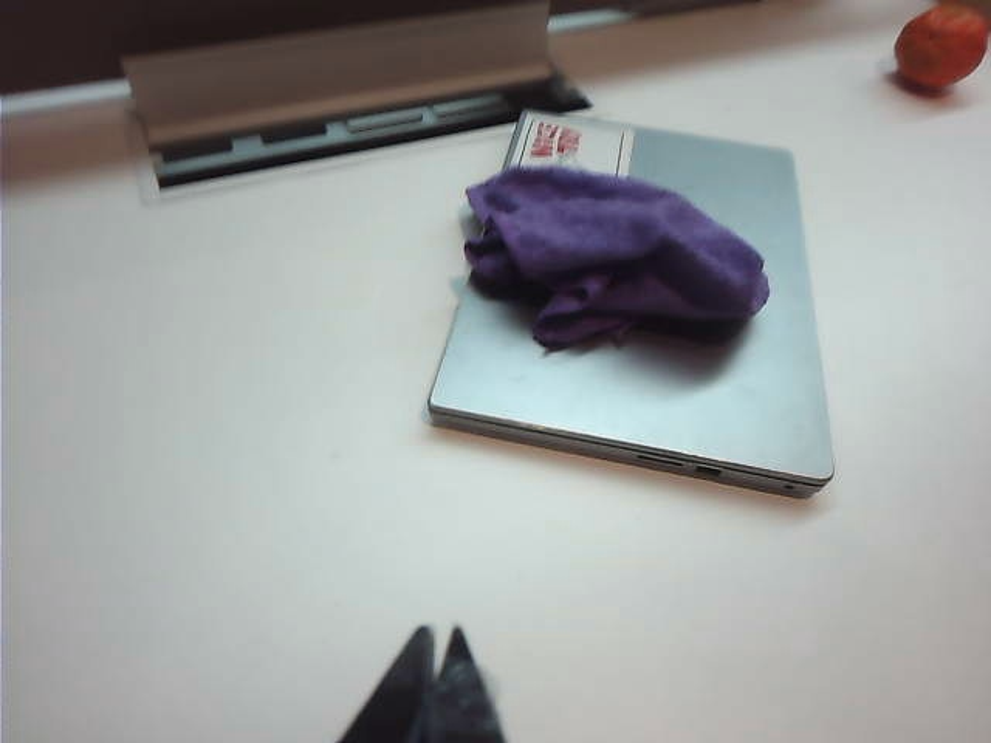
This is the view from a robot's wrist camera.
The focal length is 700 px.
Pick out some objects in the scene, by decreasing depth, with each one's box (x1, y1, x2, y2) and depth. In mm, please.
- orange fruit: [895, 5, 988, 90]; 660 mm
- silver laptop: [429, 111, 833, 497]; 406 mm
- purple cloth: [465, 167, 770, 348]; 405 mm

